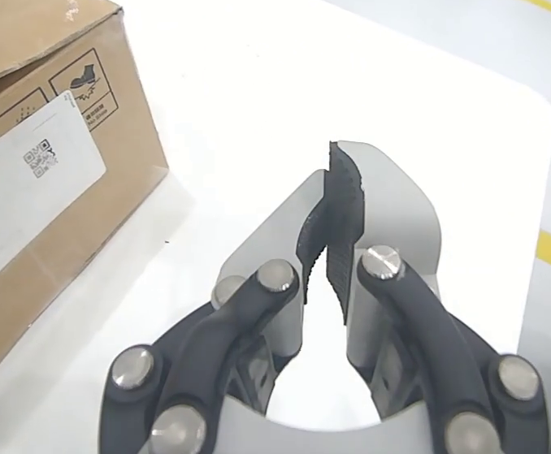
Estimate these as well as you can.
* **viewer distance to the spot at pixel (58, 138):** 0.24 m.
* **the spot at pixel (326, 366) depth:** 0.30 m.
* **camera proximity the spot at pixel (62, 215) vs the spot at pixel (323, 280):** The spot at pixel (62, 215).
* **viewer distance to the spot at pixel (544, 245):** 1.04 m.
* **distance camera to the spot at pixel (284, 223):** 0.11 m.
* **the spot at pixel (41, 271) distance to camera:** 0.29 m.
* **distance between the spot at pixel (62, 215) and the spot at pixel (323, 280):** 0.19 m.
